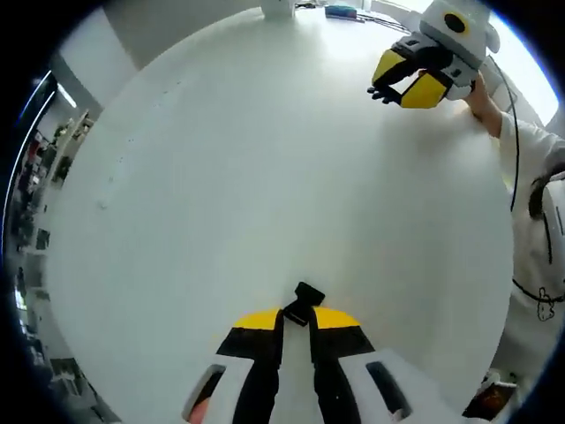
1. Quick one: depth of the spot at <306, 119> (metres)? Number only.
0.174
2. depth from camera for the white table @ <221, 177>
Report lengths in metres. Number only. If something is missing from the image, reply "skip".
0.161
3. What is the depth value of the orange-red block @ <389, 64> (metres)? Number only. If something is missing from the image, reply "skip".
skip
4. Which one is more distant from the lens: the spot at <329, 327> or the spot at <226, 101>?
spot at <226, 101>
